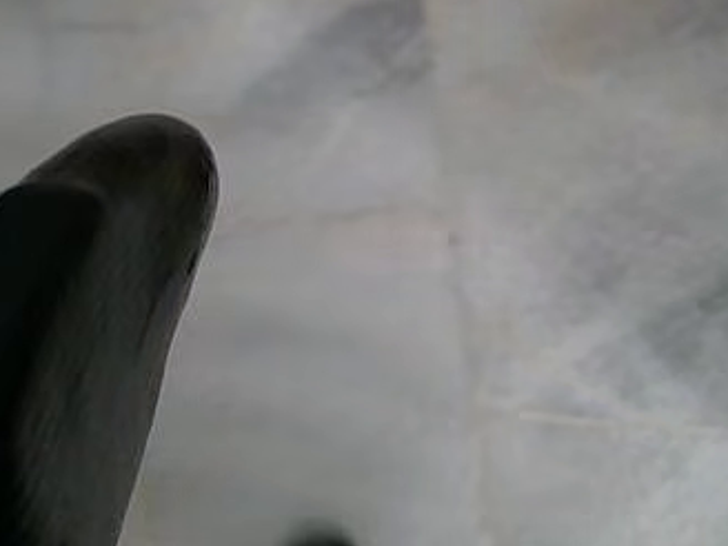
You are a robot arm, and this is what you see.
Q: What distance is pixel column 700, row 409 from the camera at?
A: 69.1 cm
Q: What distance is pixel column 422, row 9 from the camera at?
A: 73.3 cm
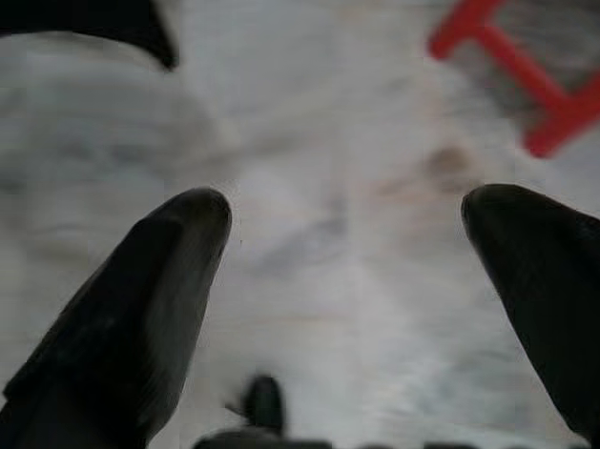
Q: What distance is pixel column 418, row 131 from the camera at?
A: 79.7 cm
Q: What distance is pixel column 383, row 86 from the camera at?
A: 80.7 cm
